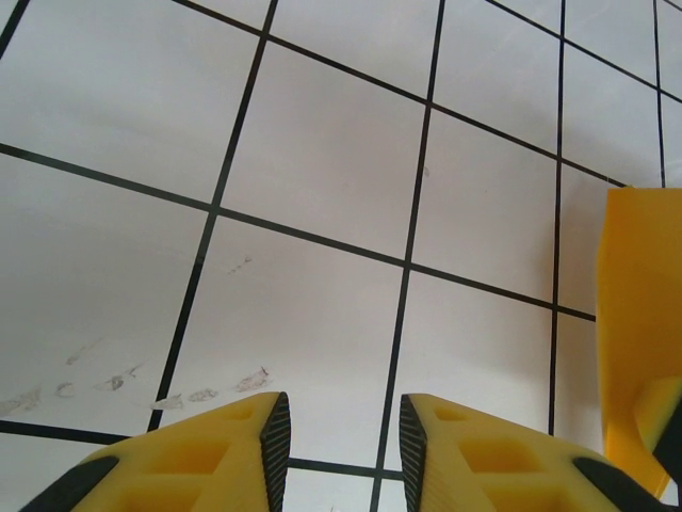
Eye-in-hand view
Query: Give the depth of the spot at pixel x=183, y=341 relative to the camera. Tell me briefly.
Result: Depth: 17.5 centimetres.
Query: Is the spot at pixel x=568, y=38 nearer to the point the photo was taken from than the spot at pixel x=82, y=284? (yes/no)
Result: no
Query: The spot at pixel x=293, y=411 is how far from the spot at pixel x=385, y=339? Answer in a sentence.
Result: The distance is about 5.5 centimetres.
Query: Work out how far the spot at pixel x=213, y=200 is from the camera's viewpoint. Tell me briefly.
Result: About 19.2 centimetres from the camera.
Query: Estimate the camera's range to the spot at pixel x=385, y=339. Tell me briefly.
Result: 20.6 centimetres or so.
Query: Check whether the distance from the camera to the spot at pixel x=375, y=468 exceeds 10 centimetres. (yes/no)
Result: yes
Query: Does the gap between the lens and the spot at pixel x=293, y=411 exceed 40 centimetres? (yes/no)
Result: no
